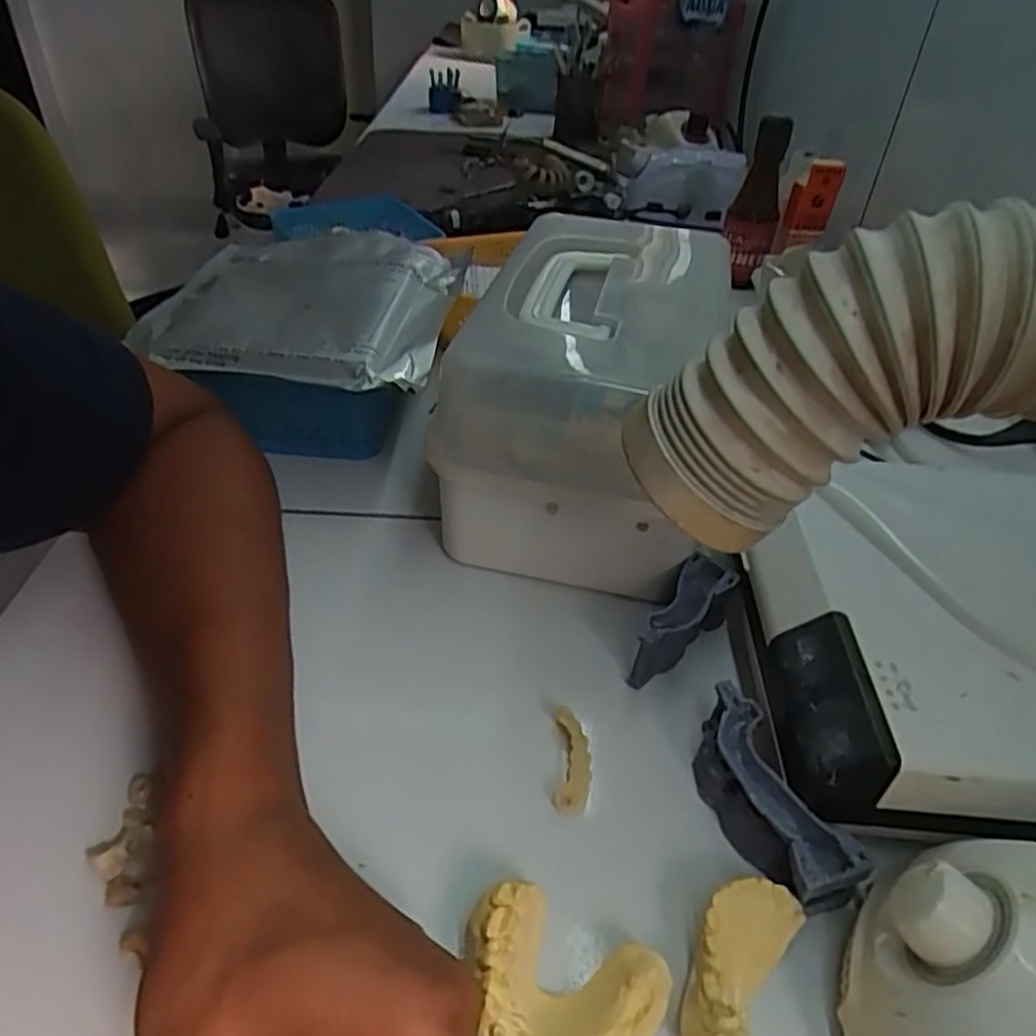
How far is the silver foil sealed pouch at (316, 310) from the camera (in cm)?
49.5
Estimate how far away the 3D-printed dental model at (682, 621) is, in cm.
36.7
